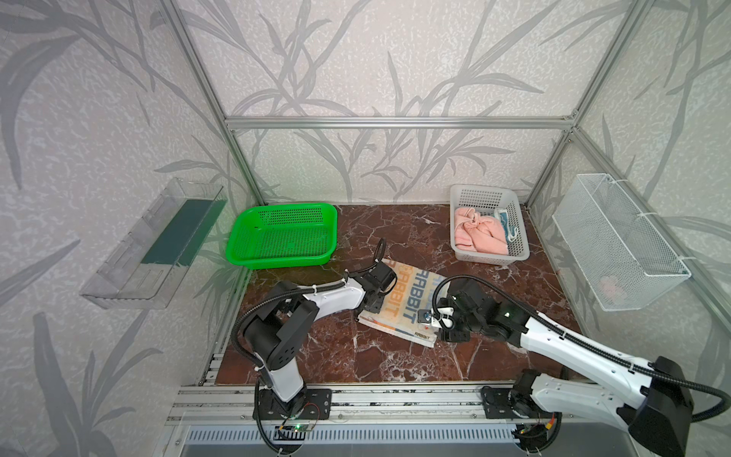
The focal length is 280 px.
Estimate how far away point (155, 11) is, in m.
0.70
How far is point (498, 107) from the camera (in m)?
0.96
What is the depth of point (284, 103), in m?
0.94
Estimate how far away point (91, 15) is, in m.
0.55
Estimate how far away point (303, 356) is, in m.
0.84
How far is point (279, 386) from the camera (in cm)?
58.9
